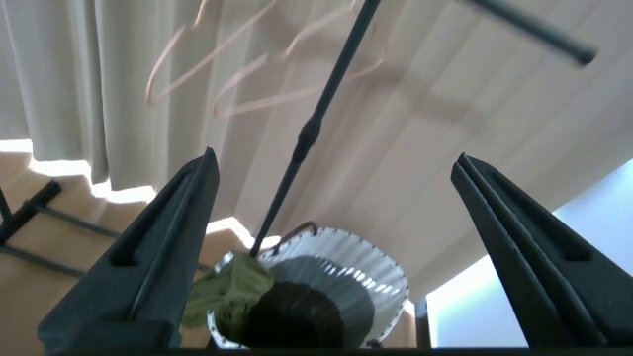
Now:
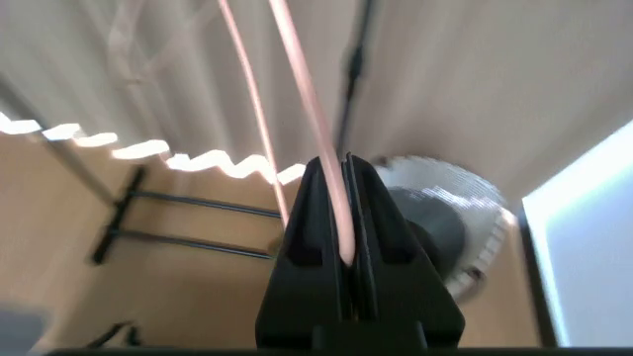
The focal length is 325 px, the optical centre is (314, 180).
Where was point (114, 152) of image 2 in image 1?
[34, 163]
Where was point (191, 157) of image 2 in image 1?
[118, 187]
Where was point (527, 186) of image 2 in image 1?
[430, 283]
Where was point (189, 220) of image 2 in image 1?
[95, 251]
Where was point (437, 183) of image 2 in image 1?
[355, 260]
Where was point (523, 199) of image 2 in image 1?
[427, 295]
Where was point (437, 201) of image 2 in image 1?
[351, 279]
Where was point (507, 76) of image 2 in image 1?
[424, 182]
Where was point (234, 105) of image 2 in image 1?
[185, 147]
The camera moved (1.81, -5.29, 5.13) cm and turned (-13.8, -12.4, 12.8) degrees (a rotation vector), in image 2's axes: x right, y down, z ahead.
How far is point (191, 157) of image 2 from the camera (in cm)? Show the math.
In image 1: (118, 187)
Lens distortion: small
With the camera's turn undone = (118, 187) rotated by (13.8, 12.4, -12.8) degrees = (200, 144)
Parallax in y = 144 - 157 = -13 px
Pixels from centre = 144 - 180 = -36 px
Depth = (focal length * move down - pixels from centre * move ahead) / parallax = (325 * (-5.29) - (-36) * 5.13) / (-13) = (-1719.25 - (-184.68)) / (-13) = -1534.57 / (-13) = 118.0 cm
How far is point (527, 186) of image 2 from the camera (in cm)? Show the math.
In image 1: (430, 283)
Lens distortion: small
With the camera's turn undone = (430, 283) rotated by (13.8, 12.4, -12.8) degrees = (524, 171)
Parallax in y = 171 - 186 = -15 px
Pixels from centre = 171 - 180 = -9 px
Depth = (focal length * move down - pixels from centre * move ahead) / parallax = (325 * (-5.29) - (-9) * 5.13) / (-15) = (-1719.25 - (-46.17)) / (-15) = -1673.08 / (-15) = 111.5 cm
